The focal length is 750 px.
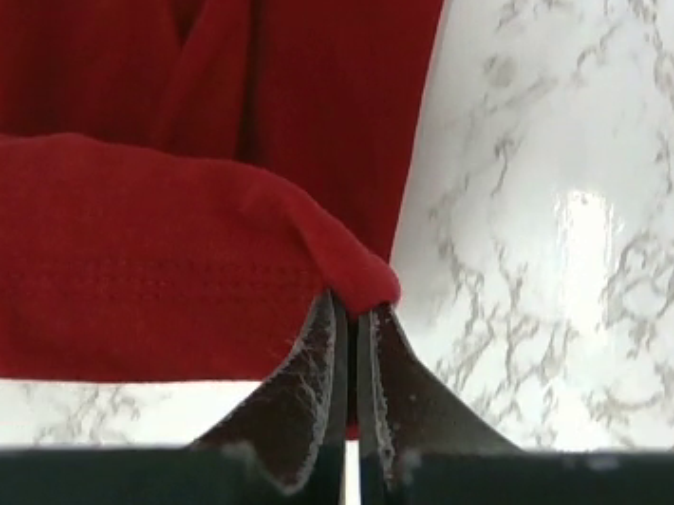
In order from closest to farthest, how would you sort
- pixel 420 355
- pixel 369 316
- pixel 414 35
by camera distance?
1. pixel 369 316
2. pixel 414 35
3. pixel 420 355

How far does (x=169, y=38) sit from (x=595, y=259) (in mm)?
193

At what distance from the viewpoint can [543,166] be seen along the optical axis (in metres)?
0.296

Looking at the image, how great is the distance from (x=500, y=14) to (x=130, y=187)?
0.597 ft

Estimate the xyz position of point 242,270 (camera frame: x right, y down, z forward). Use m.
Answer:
(-0.020, 0.004, 0.162)

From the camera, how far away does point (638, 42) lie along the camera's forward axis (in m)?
0.281

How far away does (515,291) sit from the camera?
1.008 ft

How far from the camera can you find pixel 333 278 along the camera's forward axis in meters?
0.147

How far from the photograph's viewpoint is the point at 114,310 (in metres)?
0.167

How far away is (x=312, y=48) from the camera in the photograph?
0.967ft

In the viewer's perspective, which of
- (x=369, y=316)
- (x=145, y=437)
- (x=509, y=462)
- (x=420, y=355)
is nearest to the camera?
(x=509, y=462)

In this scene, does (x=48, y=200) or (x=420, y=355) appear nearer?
(x=48, y=200)

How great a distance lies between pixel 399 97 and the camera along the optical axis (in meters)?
0.295

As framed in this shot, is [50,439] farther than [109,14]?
Yes

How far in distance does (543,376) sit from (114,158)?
209mm

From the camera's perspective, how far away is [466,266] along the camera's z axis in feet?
1.015

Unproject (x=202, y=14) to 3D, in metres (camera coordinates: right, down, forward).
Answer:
(-0.052, -0.093, 0.287)

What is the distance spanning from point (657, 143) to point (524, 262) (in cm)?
7.1

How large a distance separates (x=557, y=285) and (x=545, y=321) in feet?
0.052

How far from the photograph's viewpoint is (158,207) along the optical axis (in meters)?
0.168

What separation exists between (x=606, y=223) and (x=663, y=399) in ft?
0.254

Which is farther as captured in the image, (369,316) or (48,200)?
(48,200)

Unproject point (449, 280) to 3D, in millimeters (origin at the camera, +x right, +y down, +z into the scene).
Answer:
(47, 11, 312)
